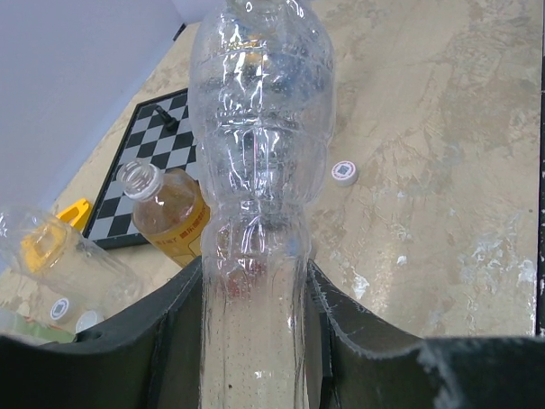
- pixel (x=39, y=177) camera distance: 24.7 in
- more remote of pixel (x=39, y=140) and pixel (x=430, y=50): pixel (x=39, y=140)
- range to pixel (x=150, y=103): 25.7 in
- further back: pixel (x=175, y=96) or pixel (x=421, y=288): pixel (x=175, y=96)
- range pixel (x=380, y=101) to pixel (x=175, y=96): 14.3 in
